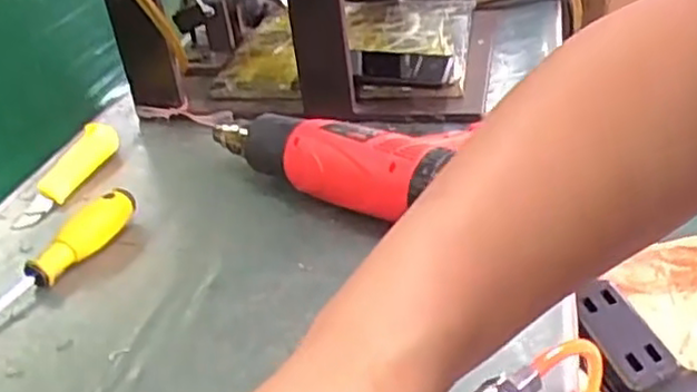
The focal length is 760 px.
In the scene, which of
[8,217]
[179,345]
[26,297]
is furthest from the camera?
[8,217]

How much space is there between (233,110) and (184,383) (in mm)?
427

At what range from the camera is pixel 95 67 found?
1.136 metres

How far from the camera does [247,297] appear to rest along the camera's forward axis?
0.604 m

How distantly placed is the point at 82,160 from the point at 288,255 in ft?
0.973

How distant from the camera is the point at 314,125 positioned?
0.700m

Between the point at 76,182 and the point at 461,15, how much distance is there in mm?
555

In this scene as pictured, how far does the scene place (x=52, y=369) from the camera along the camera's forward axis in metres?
0.555

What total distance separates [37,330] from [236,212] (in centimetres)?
20.6

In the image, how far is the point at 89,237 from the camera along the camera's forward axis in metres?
0.679

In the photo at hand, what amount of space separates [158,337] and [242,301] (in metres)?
0.068

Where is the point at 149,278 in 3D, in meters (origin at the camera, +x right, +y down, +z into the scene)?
(-0.161, 0.068, 0.640)

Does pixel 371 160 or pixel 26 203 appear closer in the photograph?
pixel 371 160

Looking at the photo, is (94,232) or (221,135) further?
(221,135)

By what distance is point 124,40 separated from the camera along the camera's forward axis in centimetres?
87.7

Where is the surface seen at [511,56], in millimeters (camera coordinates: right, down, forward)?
(214, -183, 997)

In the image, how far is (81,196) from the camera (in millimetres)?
768

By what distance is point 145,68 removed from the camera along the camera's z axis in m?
0.912

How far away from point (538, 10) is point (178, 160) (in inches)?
23.94

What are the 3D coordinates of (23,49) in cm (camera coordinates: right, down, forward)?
(-64.4, -29.0, 161.5)

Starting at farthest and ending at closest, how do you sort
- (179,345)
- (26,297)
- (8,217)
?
(8,217)
(26,297)
(179,345)

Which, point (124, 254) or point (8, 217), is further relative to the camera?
point (8, 217)

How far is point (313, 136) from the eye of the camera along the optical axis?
0.692 meters
